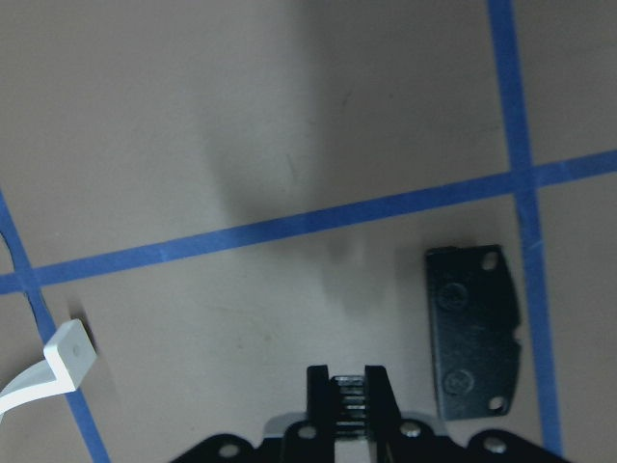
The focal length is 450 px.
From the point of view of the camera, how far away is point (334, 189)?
0.669ft

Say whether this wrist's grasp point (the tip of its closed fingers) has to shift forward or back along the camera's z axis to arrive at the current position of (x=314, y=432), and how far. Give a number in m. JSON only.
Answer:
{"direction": "back", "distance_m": 0.048}

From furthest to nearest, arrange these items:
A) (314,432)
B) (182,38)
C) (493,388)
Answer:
(493,388) → (182,38) → (314,432)

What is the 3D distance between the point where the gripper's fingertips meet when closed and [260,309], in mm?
73

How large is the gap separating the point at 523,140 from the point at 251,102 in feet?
0.394

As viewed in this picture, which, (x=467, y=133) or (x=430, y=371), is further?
(x=430, y=371)

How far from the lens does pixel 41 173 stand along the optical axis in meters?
0.205

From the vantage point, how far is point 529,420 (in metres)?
0.232

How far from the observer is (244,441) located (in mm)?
110

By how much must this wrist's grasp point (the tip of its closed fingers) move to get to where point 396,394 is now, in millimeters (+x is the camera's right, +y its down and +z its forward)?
(31, 25, 69)

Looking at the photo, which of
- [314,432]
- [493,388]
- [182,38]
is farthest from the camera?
[493,388]

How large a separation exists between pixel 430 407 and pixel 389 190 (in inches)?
4.55

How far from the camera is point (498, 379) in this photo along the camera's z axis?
0.215m

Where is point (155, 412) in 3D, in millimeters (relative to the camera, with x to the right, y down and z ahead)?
(-82, 95, 237)

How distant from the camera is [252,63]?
19.1 centimetres

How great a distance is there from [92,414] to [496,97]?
0.835 feet

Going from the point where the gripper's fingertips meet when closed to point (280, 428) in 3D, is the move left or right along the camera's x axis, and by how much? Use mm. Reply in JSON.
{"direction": "left", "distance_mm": 29}

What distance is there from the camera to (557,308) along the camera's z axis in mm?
216

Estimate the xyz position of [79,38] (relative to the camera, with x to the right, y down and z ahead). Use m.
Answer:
(-0.099, -0.083, 0.190)

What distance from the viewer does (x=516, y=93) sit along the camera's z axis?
19.1 cm

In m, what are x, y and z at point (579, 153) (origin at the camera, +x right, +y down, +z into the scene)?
(0.119, -0.035, 0.197)

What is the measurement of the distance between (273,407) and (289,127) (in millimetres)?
143

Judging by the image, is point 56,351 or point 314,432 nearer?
point 314,432

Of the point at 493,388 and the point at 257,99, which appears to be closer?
the point at 257,99

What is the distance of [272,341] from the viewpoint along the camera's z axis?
0.224 metres

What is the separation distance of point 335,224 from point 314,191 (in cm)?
1.8

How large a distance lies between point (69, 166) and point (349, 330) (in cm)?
15.2
